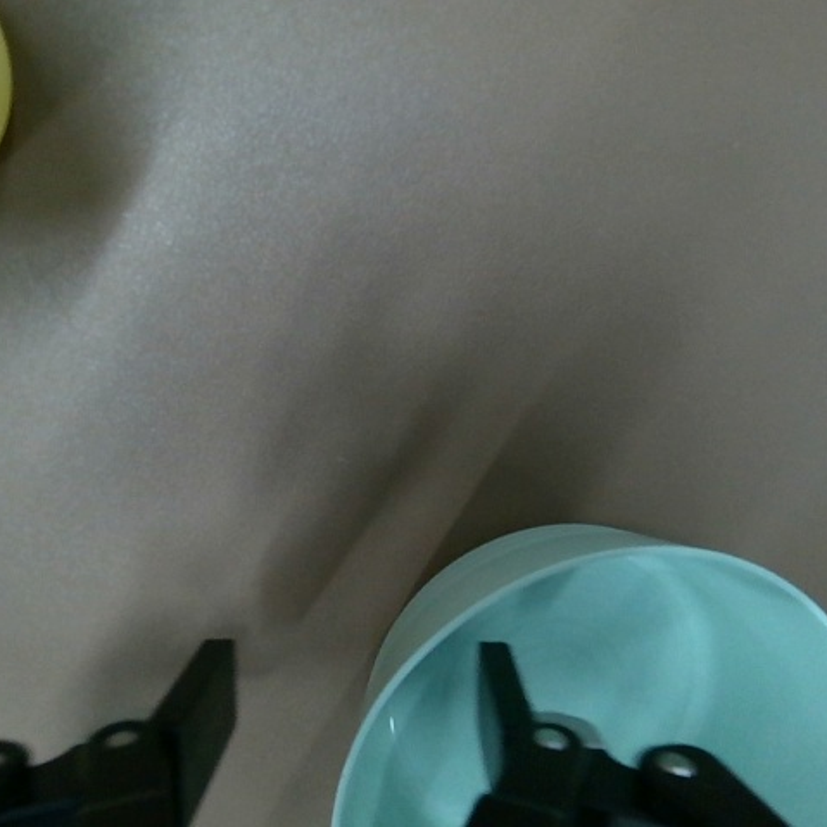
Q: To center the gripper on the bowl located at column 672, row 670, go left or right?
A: Right, judging by the image.
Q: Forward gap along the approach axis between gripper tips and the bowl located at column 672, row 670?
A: Roughly 1.8 cm.
